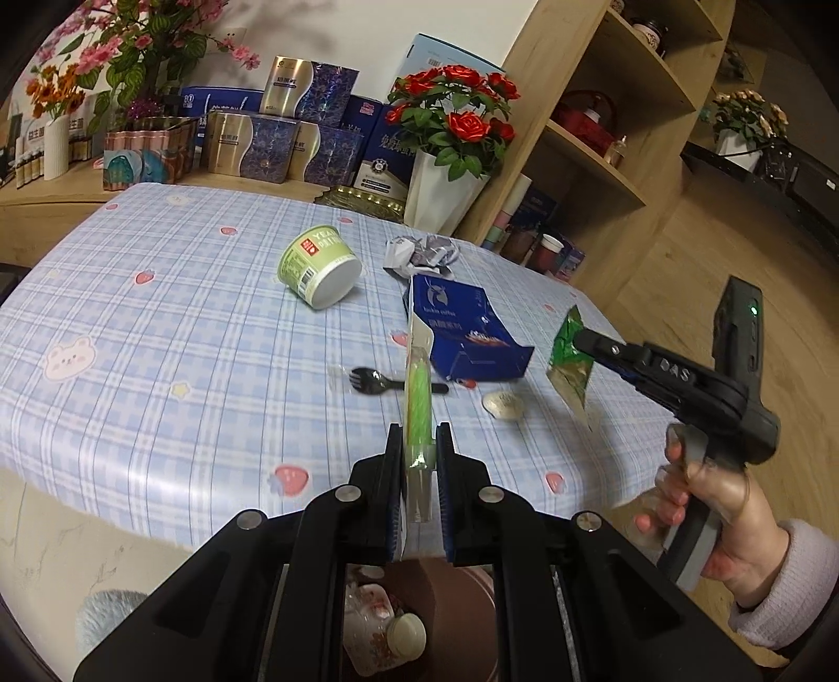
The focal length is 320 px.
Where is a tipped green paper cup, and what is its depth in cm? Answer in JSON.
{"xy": [320, 265], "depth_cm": 30.2}
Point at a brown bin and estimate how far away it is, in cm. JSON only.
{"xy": [462, 593], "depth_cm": 35.6}
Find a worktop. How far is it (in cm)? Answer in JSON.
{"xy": [158, 336], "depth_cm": 23.1}
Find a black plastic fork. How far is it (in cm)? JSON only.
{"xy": [378, 382], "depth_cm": 30.1}
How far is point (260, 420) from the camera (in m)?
0.228
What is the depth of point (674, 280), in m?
0.690
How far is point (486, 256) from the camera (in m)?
0.701
